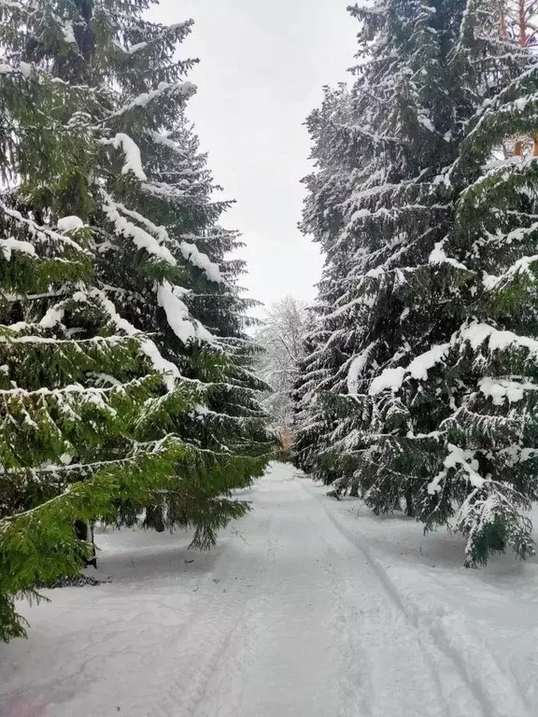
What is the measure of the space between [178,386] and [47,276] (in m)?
2.79

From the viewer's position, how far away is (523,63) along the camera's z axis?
8.47m

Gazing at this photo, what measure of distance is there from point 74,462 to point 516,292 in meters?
6.58

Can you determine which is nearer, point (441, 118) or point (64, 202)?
point (64, 202)

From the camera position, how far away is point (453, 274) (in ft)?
26.5

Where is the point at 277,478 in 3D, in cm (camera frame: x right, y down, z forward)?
(65, 881, 3191)

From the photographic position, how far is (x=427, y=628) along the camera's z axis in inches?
198

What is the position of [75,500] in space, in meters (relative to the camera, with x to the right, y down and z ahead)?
(-1.39, 1.02, 3.11)

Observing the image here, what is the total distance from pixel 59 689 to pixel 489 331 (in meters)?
7.52

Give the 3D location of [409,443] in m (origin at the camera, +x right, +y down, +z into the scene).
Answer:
(2.55, 1.55, 7.89)

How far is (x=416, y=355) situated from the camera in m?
9.40

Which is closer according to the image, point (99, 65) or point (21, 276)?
point (21, 276)

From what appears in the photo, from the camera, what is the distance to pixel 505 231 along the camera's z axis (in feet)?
27.2

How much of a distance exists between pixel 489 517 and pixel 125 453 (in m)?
5.47

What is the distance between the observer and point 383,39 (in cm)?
1095

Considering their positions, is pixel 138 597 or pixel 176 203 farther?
pixel 176 203

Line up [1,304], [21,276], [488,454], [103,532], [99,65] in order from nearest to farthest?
1. [21,276]
2. [1,304]
3. [488,454]
4. [99,65]
5. [103,532]

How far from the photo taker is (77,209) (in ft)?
25.7

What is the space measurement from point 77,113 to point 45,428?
226 inches

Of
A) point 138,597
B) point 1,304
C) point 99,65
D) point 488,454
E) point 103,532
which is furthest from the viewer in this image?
point 103,532

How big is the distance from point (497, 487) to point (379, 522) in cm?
555

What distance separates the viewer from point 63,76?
900cm

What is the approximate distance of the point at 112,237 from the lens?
8320mm
